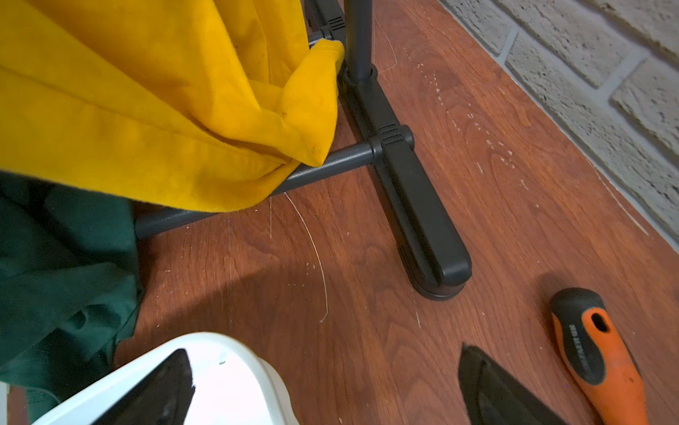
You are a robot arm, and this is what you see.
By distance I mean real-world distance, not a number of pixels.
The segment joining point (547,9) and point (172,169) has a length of 369 mm.
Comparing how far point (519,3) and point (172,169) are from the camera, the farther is point (519,3).
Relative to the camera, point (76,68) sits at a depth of 62 mm.
